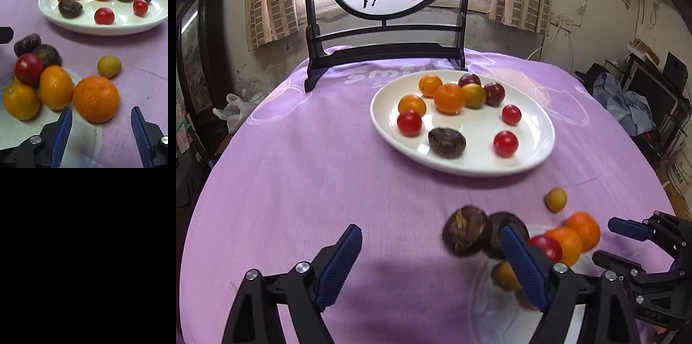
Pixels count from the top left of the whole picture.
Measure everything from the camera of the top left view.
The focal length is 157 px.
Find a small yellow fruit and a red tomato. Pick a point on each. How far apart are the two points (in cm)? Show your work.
Small yellow fruit: pixel (108, 66), depth ≈ 17.3 cm
Red tomato: pixel (28, 68), depth ≈ 13.9 cm
Offset in the image plane ≈ 7.8 cm
Depth offset = 17.3 − 13.9 = 3.4 cm
Distance = √(offset in the image plane² + depth offset²) = √(7.8² + 3.4²) = 8.5 cm
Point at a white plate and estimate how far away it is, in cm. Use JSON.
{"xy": [162, 17], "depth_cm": 21.4}
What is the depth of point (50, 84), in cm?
13.7
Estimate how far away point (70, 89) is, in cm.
14.3
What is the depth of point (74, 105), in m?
0.140
